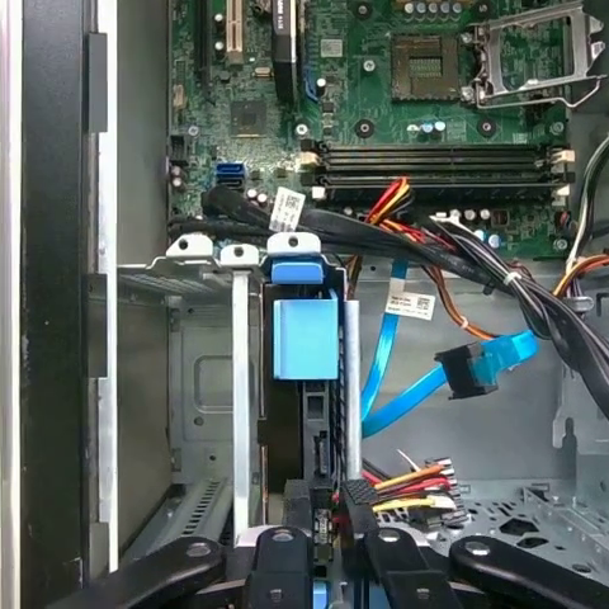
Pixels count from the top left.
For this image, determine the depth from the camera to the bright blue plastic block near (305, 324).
165 mm.
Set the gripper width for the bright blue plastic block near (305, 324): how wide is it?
21 mm.
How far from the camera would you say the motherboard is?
309 mm.
